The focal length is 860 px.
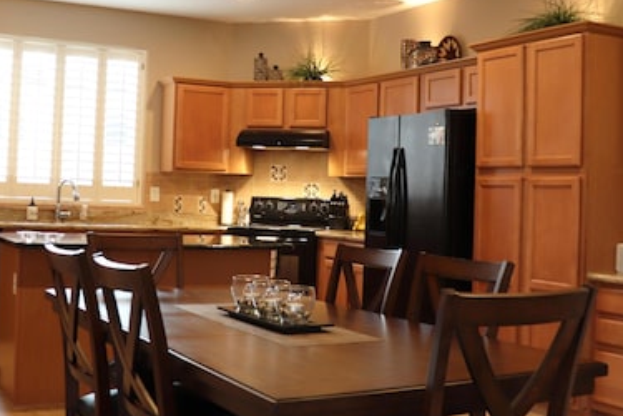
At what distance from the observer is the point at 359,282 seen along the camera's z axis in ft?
22.2

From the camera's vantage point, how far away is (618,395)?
4687 mm

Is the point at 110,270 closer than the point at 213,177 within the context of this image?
Yes

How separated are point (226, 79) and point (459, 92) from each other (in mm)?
2769

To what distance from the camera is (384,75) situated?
6946 millimetres

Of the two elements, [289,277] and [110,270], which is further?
[289,277]

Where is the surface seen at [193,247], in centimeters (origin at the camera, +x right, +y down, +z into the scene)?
(-64, 21, 470)

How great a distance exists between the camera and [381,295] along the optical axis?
11.4 ft

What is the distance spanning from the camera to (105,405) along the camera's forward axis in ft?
8.74

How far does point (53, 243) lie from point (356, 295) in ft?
5.44

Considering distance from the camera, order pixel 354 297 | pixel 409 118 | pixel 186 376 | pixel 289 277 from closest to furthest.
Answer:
pixel 186 376, pixel 354 297, pixel 409 118, pixel 289 277

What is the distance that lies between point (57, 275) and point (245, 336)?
0.78 metres

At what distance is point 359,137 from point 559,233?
2.63 m

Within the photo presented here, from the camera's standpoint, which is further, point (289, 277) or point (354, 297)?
point (289, 277)

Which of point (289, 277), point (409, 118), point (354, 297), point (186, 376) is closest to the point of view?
point (186, 376)

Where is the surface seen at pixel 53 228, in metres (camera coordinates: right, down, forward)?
(-1.98, 0.16, 6.57)

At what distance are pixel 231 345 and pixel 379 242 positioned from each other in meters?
3.91

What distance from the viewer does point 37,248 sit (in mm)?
4426

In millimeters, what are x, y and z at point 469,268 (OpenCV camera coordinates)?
(562, 215, 3117)

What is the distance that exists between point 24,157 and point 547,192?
14.8 ft

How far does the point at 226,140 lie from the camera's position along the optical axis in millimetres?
7779

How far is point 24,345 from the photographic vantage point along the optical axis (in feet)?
15.0

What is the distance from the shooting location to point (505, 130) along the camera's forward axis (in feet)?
17.3
